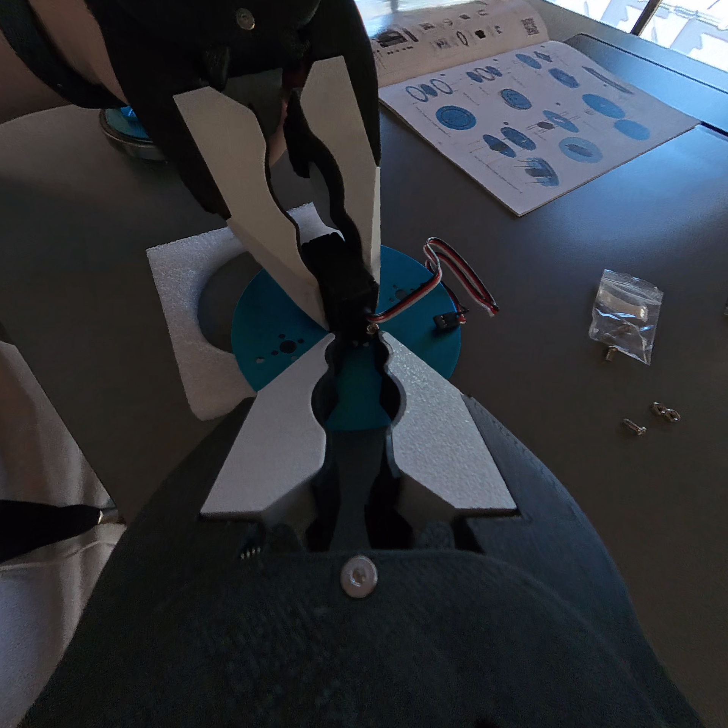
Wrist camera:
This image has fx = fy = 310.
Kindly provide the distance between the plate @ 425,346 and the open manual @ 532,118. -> 12.2 in
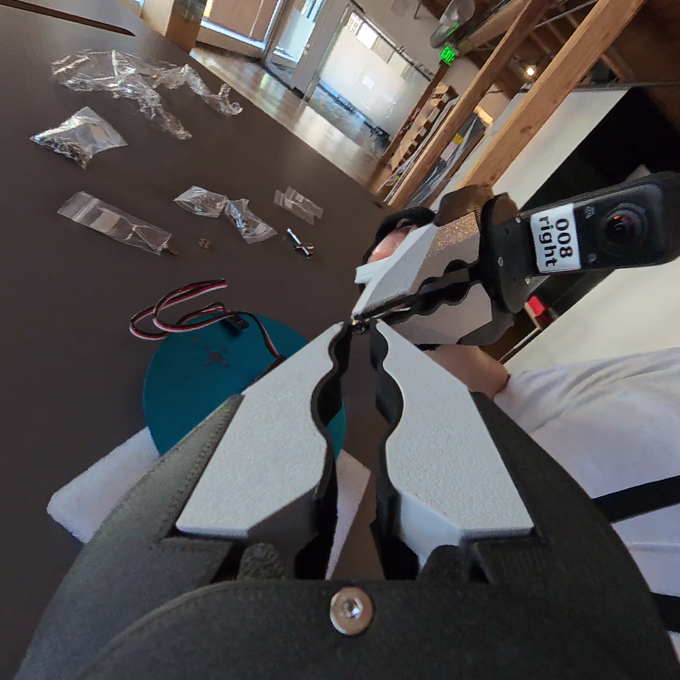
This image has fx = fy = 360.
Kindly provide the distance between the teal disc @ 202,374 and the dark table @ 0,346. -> 3.5 in
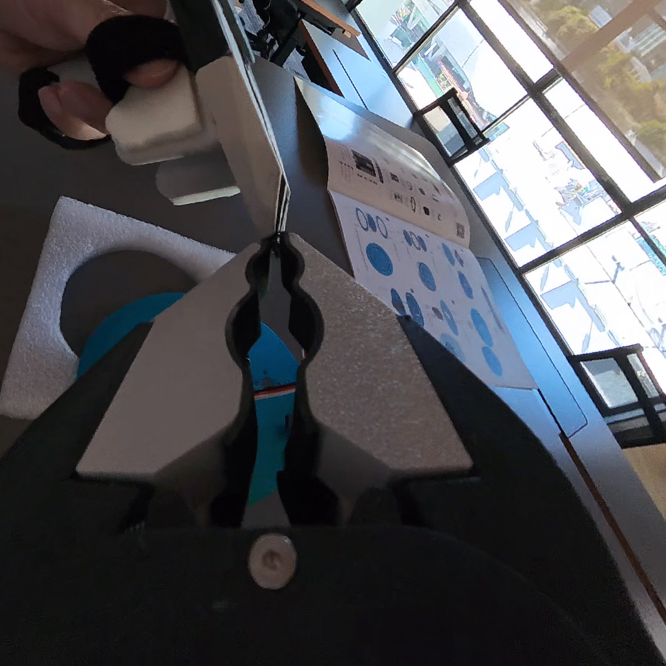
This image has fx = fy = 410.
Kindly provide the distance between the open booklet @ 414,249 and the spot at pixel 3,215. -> 16.1 in
